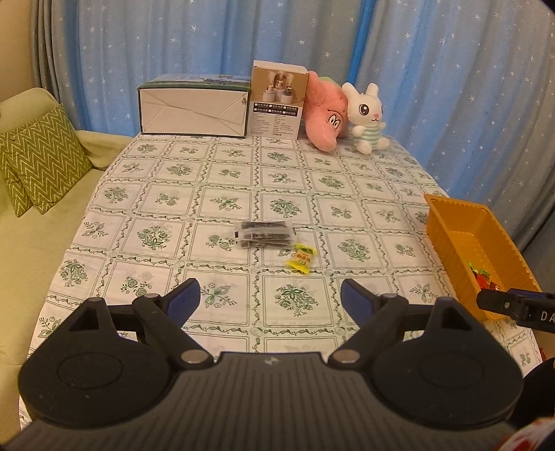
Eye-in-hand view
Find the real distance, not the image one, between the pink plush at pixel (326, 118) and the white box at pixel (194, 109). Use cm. 32.6
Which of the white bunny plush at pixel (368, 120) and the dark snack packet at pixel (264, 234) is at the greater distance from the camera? white bunny plush
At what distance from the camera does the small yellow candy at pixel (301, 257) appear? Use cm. 34.6
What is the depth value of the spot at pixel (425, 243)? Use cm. 42.1
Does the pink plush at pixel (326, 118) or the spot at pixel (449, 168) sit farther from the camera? spot at pixel (449, 168)
